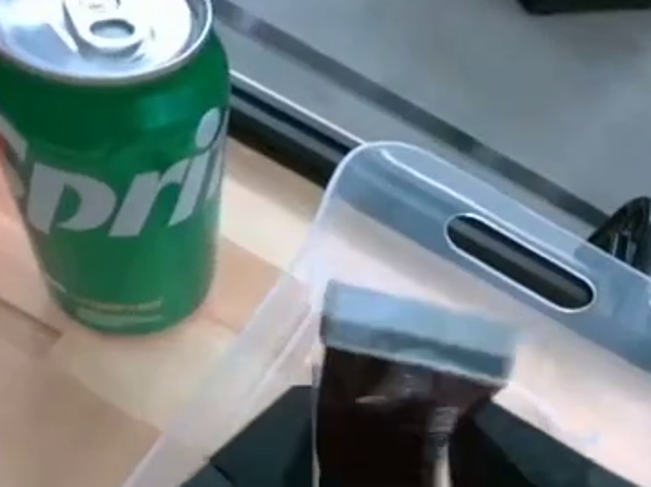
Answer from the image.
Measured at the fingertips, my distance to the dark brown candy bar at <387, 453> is 11mm.
